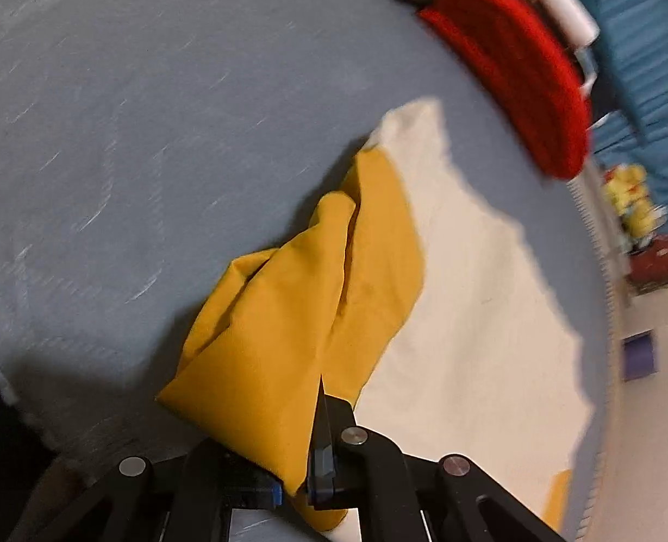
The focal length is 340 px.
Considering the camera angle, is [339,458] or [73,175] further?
[73,175]

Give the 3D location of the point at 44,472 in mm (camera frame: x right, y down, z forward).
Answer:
(-136, 98, 92)

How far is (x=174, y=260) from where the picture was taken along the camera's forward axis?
16.8 centimetres

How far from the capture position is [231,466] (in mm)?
67

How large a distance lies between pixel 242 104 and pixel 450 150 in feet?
1.00

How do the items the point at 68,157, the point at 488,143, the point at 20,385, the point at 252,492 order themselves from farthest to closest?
the point at 488,143 > the point at 68,157 > the point at 20,385 > the point at 252,492

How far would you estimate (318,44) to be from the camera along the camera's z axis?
1.039 feet

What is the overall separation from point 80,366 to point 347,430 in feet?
0.43

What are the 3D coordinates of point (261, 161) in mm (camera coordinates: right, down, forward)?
(-50, -77, 222)

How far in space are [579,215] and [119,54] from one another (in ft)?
5.03

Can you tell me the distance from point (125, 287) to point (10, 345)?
2.84 inches

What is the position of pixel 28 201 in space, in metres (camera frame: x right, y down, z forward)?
(-0.162, -0.040, 0.121)

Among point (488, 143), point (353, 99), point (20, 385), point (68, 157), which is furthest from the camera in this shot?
point (488, 143)

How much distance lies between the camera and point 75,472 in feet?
0.34

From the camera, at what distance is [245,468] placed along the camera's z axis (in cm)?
6.7

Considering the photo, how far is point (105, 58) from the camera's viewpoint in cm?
16.4

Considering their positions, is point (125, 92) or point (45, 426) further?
point (125, 92)

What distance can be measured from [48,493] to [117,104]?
0.770 feet

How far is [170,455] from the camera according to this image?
13.6cm

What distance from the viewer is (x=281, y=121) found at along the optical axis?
245 millimetres

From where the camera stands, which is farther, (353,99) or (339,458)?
(353,99)

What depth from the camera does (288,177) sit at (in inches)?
9.16

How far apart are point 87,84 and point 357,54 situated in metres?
0.32
